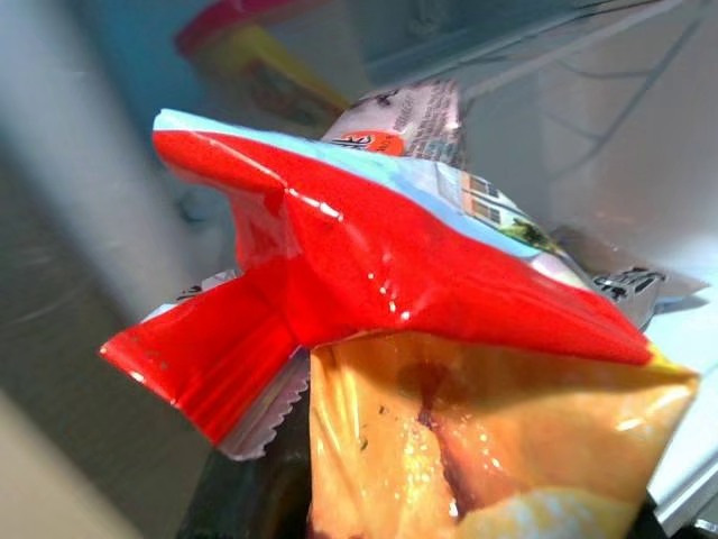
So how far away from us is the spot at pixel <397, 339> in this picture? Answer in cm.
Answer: Around 6.0 cm.
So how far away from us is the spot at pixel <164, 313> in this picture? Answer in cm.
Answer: Around 6.4 cm.
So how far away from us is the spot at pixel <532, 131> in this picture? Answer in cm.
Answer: Around 37.4 cm.
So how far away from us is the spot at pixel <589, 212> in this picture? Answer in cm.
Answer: Around 41.6 cm.
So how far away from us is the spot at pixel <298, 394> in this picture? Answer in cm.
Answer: Around 6.8 cm.
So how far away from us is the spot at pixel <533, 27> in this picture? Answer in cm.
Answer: Around 36.8 cm.
